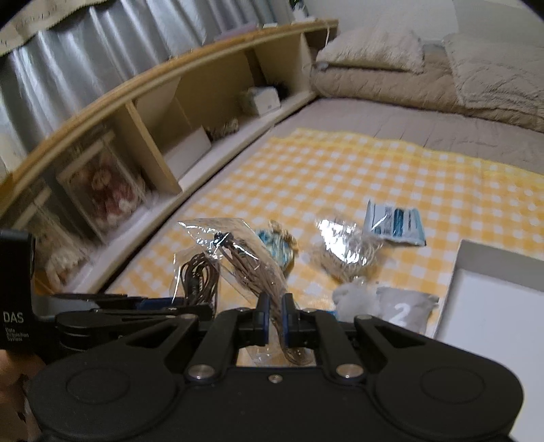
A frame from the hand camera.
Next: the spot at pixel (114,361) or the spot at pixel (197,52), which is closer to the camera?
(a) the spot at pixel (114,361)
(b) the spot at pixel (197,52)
(a) the spot at pixel (114,361)
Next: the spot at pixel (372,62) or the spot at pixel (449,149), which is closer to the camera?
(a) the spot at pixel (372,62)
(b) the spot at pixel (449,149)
(b) the spot at pixel (449,149)
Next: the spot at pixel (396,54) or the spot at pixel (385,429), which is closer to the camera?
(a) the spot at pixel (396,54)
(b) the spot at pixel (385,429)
(b) the spot at pixel (385,429)
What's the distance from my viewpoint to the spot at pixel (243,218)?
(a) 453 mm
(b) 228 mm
(a) 453 mm
